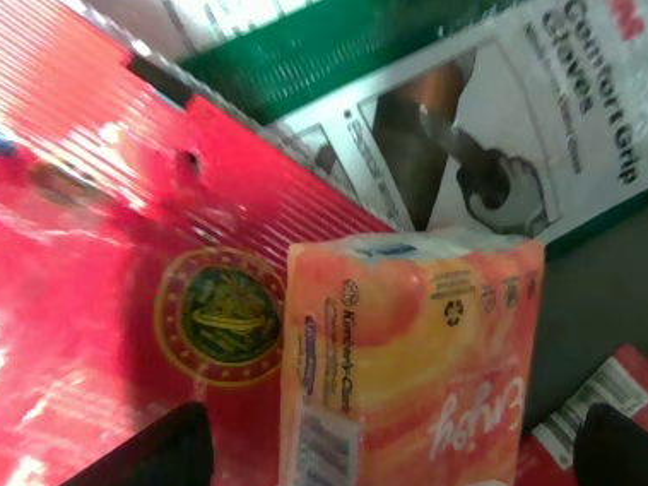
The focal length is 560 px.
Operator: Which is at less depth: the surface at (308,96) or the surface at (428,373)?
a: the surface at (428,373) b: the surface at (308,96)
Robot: a: the surface at (428,373)
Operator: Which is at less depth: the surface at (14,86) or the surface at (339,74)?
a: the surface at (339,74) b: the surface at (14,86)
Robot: b: the surface at (14,86)
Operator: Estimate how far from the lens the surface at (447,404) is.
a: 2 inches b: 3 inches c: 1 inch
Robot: b: 3 inches
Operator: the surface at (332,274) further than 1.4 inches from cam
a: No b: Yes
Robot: b: Yes
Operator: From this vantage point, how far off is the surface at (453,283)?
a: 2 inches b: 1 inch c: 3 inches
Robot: c: 3 inches
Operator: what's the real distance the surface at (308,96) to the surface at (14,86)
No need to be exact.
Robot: 2 inches
